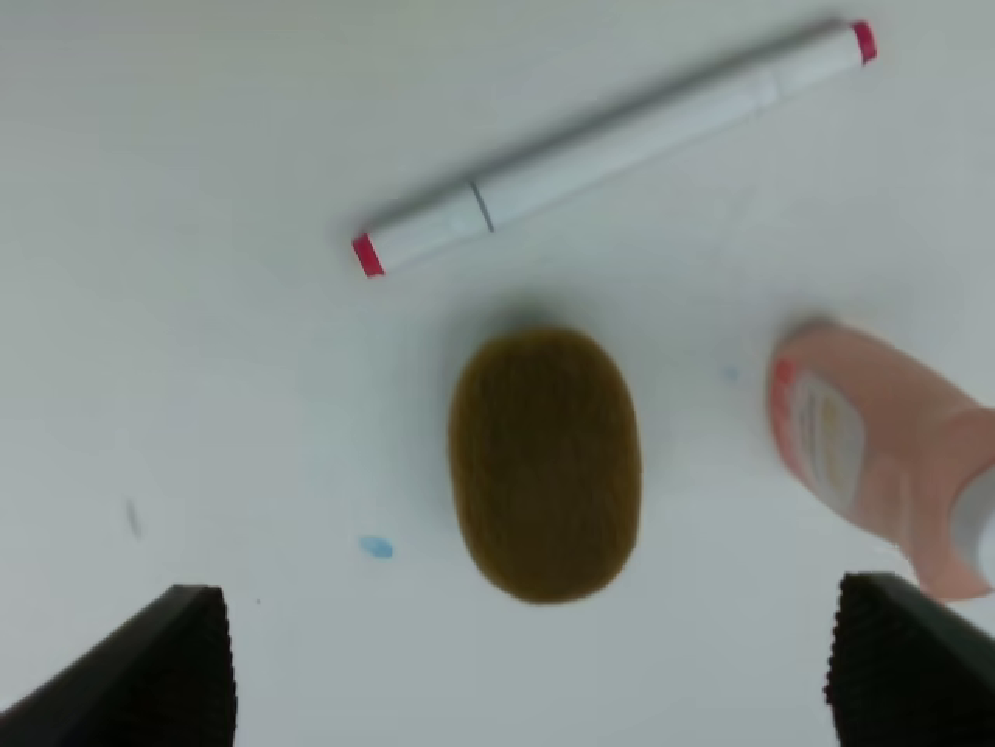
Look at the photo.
The alignment correction needed for the marker at (x=607, y=143) in the gripper's frame is 2.5 cm to the right and 3.5 cm up.
The arm's lateral step to align the jaws with the bottle at (x=879, y=467) is 8.8 cm to the right.
Lining my fingers up with the kiwi at (x=544, y=462) takes a sideways move of 0.8 cm to the right.
The scene depth at the bottle at (x=879, y=467) is 23.0 cm.
By my estimate, the marker at (x=607, y=143) is 25.5 cm from the camera.
Measured along the approach axis, the fingertips are short of the kiwi at (x=544, y=462) by 11.7 cm.
